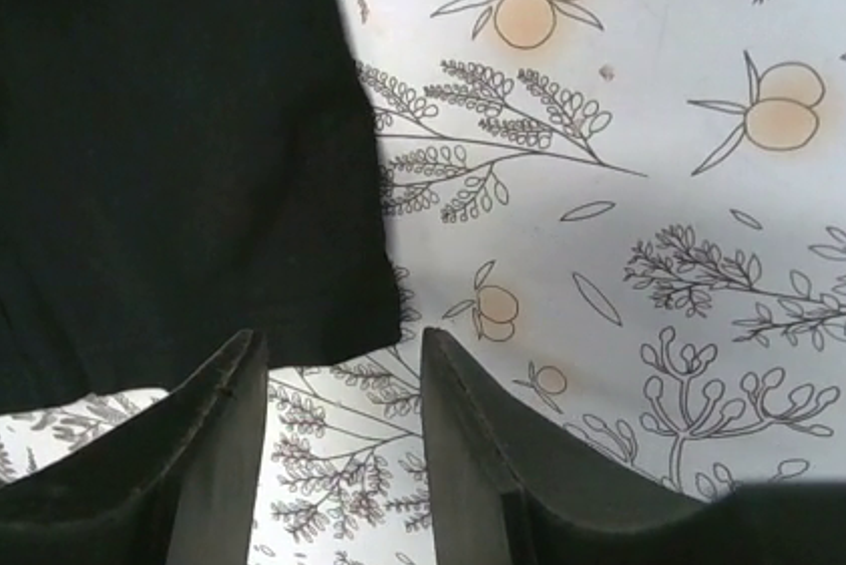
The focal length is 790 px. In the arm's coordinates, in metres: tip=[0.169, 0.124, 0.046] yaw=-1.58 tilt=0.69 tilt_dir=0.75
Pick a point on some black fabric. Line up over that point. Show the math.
Black fabric: pixel (39, 115)
Spot straight below the gripper: (424, 277)
Offset right in the picture ≈ -0.112 m
Offset up in the picture ≈ 0.026 m
Picture right, in the arm's axes = (cos(yaw), sin(yaw)) = (cos(-1.58), sin(-1.58)) = (-0.009, -1.000)
Picture up, in the arm's axes = (-sin(yaw), cos(yaw)) = (1.000, -0.009)
Move = offset right × picture right + offset up × picture up = -0.112 × (-0.009, -1.000) + 0.026 × (1.000, -0.009) = (0.027, 0.112) m
Target = tip + move = (0.169, 0.124) + (0.027, 0.112) = (0.196, 0.236) m
Distance to move = √(0.027² + 0.112²) = 0.115 m
Lined up to begin with (within 0.02 m)? 0.115 ≥ 0.02, so no
